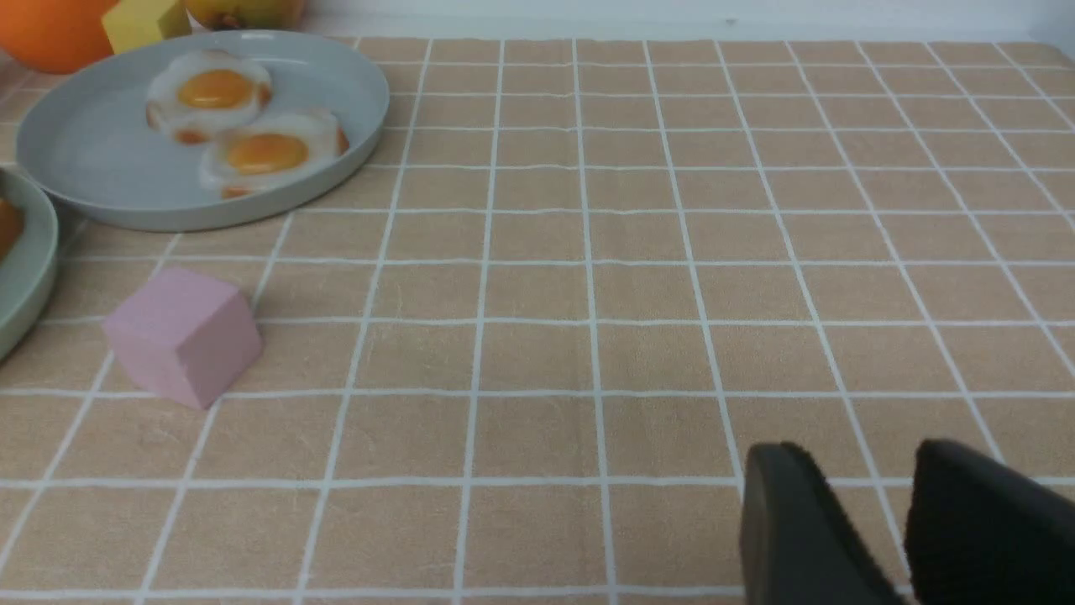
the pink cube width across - 5.3cm
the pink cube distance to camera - 26.6cm
